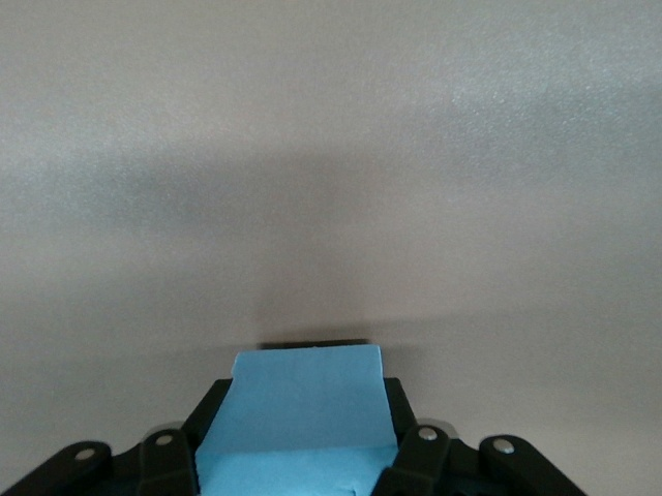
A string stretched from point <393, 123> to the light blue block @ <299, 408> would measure 0.11 metres.
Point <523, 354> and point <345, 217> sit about 0.10 metres from each other.
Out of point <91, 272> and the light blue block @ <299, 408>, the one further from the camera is point <91, 272>.
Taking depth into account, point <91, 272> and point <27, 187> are 0.04 metres apart.
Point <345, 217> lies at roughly 0.16 metres from the camera.
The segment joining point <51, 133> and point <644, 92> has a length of 0.23 metres.
